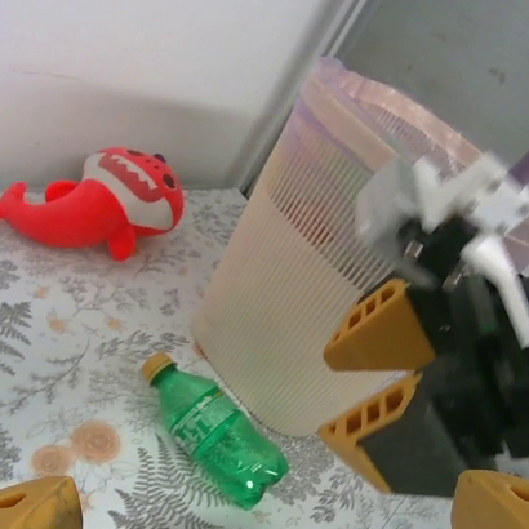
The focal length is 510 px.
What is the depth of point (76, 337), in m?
0.49
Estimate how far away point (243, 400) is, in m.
0.53
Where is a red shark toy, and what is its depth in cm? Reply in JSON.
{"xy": [101, 199], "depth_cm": 55.5}
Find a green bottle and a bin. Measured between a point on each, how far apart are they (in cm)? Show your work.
Green bottle: at (217, 432), depth ~ 43.1 cm
Bin: at (274, 310), depth ~ 46.2 cm
Gap in the image plane ~ 11.5 cm
Depth gap = 46.2 - 43.1 = 3.1 cm
Distance = sqrt(gap in the image plane**2 + depth gap**2) = sqrt(11.5**2 + 3.1**2) = 11.9 cm
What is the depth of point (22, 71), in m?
0.56
